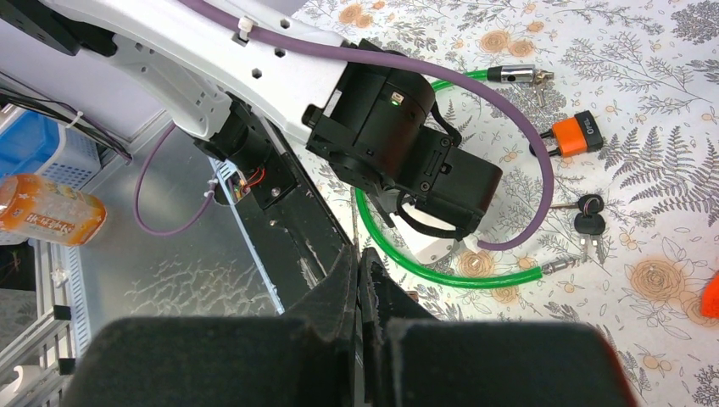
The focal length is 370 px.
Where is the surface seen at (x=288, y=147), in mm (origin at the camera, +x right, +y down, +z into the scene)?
(-122, -98, 604)

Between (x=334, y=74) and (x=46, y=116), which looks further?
(x=46, y=116)

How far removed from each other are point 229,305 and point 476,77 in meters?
0.48

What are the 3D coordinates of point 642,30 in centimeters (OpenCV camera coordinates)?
(34.4, -21.8, 44.7)

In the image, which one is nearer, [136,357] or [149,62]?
[136,357]

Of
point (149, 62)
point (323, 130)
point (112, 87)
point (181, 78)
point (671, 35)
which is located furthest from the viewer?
point (112, 87)

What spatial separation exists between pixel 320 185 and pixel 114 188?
496 millimetres

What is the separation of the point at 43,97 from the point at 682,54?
0.97m

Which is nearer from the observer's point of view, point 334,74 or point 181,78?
point 334,74

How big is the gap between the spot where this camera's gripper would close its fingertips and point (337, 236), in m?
0.36

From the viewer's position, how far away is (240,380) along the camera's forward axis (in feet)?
0.10

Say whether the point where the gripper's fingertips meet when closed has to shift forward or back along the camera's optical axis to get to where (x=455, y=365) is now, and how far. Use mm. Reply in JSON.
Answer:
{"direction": "back", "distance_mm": 118}

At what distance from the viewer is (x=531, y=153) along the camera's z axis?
1.436 feet

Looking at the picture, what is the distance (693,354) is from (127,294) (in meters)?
0.76

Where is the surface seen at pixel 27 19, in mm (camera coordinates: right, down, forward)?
(-219, -123, 238)

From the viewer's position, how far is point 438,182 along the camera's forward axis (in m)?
0.27

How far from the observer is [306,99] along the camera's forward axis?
21.7 cm

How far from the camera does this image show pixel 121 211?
71.7 cm

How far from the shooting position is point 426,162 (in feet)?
0.89

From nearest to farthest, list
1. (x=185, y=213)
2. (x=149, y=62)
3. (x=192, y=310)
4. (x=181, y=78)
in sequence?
1. (x=149, y=62)
2. (x=181, y=78)
3. (x=192, y=310)
4. (x=185, y=213)

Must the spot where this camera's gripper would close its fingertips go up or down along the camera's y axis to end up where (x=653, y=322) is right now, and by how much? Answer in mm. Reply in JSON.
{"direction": "down", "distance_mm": 91}

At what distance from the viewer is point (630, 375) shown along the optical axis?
33.7cm

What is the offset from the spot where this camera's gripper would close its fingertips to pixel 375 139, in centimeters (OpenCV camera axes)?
(0.8, -6.0, 7.4)

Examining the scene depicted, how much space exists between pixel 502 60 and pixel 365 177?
377 millimetres

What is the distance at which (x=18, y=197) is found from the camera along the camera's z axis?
60.0cm

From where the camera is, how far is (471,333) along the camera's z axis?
1.32 inches

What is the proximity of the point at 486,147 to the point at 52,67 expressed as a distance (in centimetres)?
73.7
